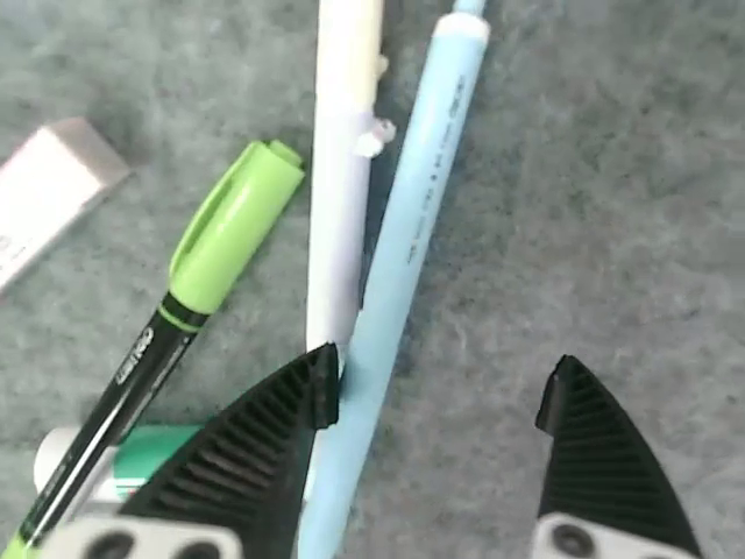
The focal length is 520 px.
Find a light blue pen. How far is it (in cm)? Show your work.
Pixel: (425, 198)
Edges: (369, 272), (415, 286)
Apparent size = √((415 - 369)² + (286 - 272)²) = 48 px
Real size ≈ 1.0 cm
Distance from the camera = focal length × real size / apparent size = 520 × 1.0 / 48 = 10.8 cm
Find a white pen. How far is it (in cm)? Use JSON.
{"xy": [343, 175], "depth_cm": 11.0}
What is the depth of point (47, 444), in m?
0.14
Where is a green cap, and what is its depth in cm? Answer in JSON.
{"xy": [222, 245], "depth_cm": 11.6}
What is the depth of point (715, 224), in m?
0.13
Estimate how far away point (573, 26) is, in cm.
11.0
